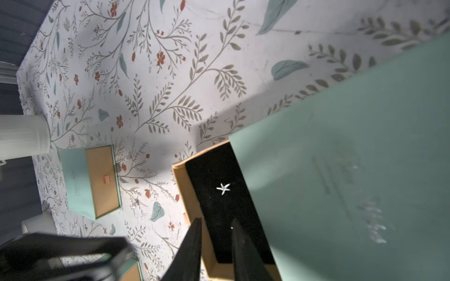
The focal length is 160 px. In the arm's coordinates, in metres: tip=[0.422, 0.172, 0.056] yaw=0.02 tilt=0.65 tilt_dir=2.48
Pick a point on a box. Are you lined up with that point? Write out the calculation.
Box: pixel (94, 199)
Spot straight below the gripper: (246, 197)
Offset right in the picture ≈ -0.200 m
Offset up in the picture ≈ -0.036 m
Picture right, in the arm's axes = (cos(yaw), sin(yaw)) = (cos(0.02), sin(0.02)) = (1.000, 0.020)
Picture up, in the arm's axes = (-sin(yaw), cos(yaw)) = (-0.020, 1.000)
Move = offset right × picture right + offset up × picture up = -0.200 × (1.000, 0.020) + (-0.036) × (-0.020, 1.000) = (-0.199, -0.040) m
New position = tip + move = (0.422, 0.172) + (-0.199, -0.040) = (0.223, 0.132) m
Length of the move = √((-0.199)² + (-0.040)²) = 0.203 m
Lined up (within 0.02 m)? 0.203 ≥ 0.02, so no
